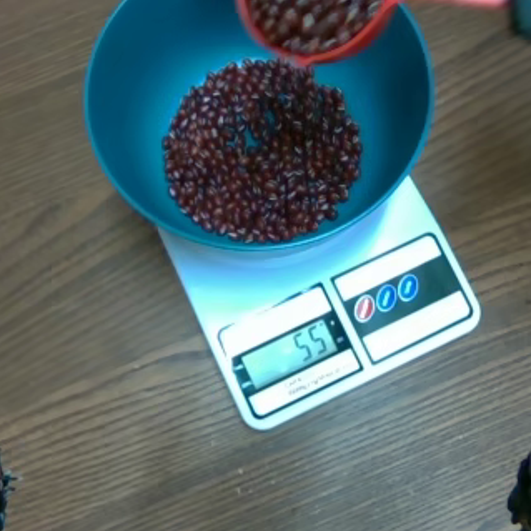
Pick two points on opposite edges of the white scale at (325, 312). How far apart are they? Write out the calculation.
Actual span ~ 15.2 cm
Edge pixels: (205, 334), (438, 228)
Apparent span = sqrt((438 - 205)**2 + (334 - 228)**2) = 256 px
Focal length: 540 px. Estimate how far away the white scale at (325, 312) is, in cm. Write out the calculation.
Depth = focal length * actual span / apparent span = 540 * 15.2 / 256 = 32.1 cm
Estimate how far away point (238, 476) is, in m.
0.312
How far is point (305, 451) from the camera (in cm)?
31.4
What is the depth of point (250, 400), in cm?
30.7
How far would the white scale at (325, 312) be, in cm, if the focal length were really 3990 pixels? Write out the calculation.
Depth = focal length * actual span / apparent span = 3990 * 15.2 / 256 = 236.9 cm
